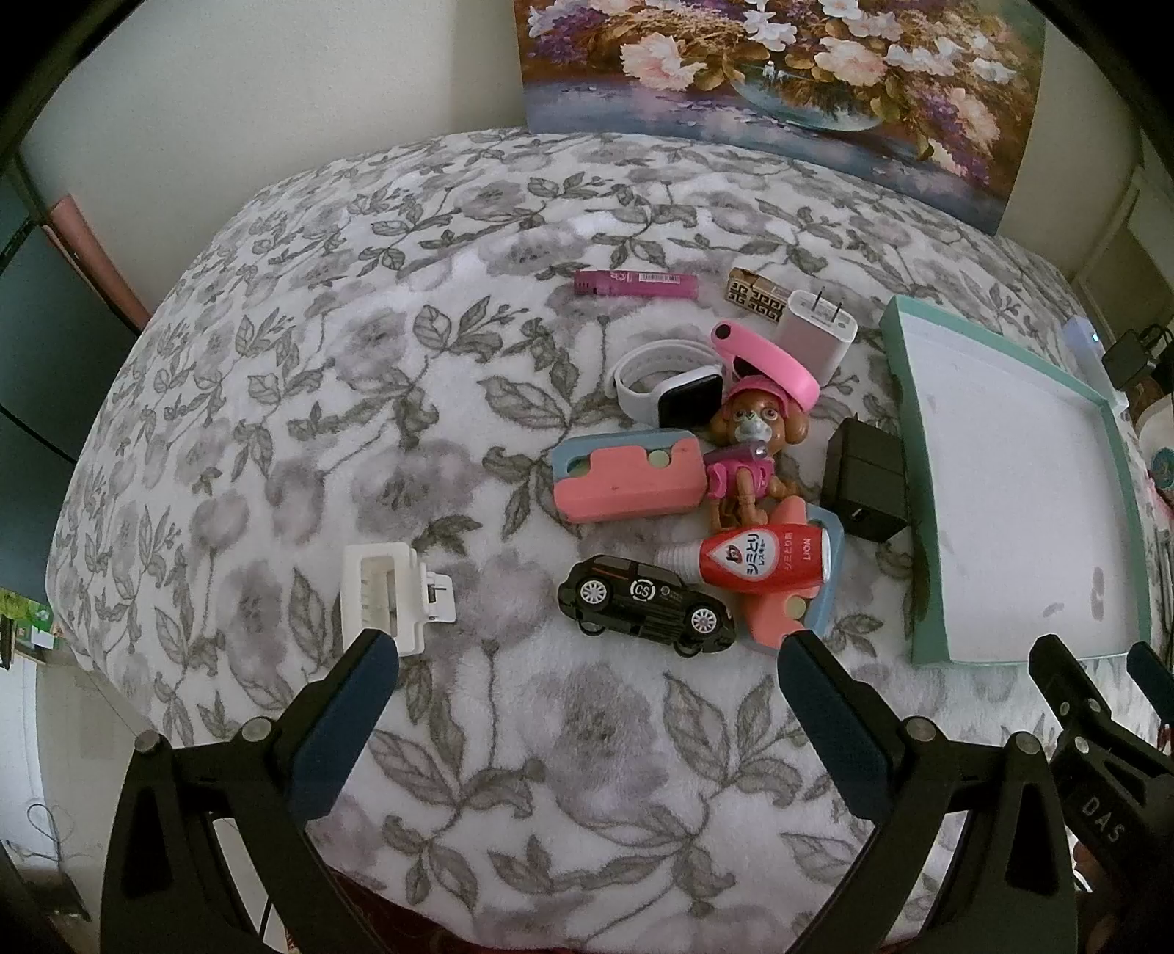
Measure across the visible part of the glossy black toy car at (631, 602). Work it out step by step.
Real size ≈ 7.1 cm
Edge pixels: (559, 586), (734, 625)
Size in the image = sqrt((734 - 559)^2 + (625 - 586)^2) = 179 px
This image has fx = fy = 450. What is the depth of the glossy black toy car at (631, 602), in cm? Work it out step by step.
Distance from the camera = focal length * real size / size in the image = 450 * 7.1 / 179 = 17.8 cm
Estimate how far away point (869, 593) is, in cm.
19.2
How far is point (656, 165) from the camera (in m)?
0.340
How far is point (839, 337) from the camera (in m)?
0.201
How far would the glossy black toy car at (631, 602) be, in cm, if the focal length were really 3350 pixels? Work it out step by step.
Distance from the camera = focal length * real size / size in the image = 3350 * 7.1 / 179 = 132.9 cm
